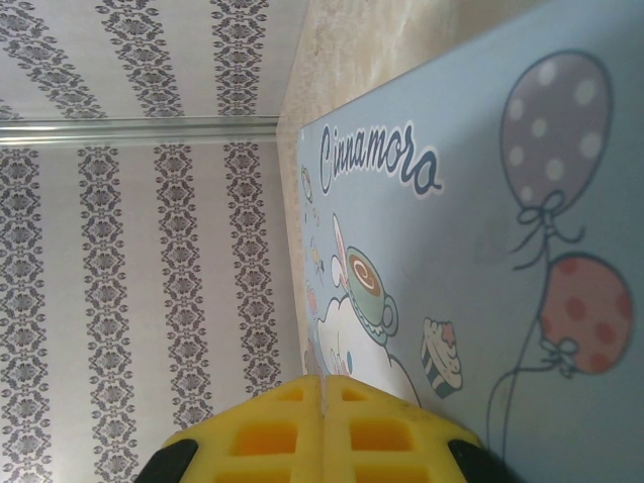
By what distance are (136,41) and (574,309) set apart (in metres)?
0.631

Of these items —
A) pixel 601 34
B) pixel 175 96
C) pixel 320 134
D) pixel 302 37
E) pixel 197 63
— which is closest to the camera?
pixel 601 34

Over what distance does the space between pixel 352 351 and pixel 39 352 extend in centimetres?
77.0

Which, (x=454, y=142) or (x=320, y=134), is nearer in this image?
(x=454, y=142)

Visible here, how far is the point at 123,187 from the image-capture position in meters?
0.754

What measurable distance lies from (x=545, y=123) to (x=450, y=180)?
1.9cm

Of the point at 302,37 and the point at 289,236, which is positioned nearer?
the point at 302,37

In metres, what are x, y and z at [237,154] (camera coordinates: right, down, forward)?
(-0.173, -0.178, 0.812)

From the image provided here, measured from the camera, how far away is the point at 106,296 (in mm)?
721

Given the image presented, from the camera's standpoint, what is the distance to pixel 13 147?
0.718 metres

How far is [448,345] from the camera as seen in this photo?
2.68 inches

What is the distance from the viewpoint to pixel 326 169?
13.2cm

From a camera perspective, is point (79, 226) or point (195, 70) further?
point (79, 226)

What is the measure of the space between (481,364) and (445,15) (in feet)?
0.609

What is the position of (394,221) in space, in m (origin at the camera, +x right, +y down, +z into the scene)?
(0.015, -0.004, 0.084)

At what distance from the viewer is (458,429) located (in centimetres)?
6.6

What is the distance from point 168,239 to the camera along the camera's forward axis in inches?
29.92

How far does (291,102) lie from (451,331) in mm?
574

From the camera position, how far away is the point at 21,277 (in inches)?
27.28

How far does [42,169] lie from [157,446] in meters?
0.546

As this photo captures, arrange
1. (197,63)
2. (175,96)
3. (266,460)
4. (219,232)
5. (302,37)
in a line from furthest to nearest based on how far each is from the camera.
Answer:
(219,232) > (175,96) > (197,63) > (302,37) > (266,460)

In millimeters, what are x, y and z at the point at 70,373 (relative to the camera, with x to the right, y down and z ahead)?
(-442, 232, 690)

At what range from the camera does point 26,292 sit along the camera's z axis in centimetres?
69.1
